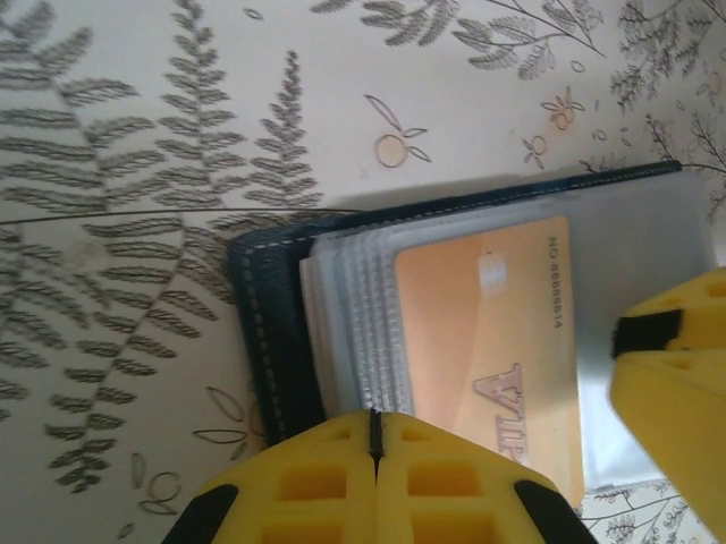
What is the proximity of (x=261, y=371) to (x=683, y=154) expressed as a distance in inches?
7.00

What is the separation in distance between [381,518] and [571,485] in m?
0.098

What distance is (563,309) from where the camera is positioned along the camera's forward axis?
118 mm

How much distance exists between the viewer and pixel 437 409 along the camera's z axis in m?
0.103

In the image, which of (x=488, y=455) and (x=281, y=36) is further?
(x=281, y=36)

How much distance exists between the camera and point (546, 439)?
12.0 cm

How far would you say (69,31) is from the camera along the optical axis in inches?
2.92

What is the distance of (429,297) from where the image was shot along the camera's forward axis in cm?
9.9

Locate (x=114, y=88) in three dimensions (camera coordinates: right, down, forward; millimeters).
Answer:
(-45, -33, 78)

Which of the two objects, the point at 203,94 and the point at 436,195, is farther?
the point at 436,195

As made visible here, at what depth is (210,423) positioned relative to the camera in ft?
0.297

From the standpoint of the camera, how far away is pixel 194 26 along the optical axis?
8.3cm

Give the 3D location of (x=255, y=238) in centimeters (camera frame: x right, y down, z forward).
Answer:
(-2.3, -0.7, 9.1)

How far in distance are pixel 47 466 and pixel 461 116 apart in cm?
11.7

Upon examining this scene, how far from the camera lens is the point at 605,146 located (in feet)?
0.480

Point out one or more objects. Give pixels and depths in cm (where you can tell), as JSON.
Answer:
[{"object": "fanned clear sleeves", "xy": [353, 306]}, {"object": "orange card", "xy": [482, 329], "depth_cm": 10.6}, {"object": "card holder", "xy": [269, 340], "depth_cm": 9.2}]

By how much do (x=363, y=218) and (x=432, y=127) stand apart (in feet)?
0.102
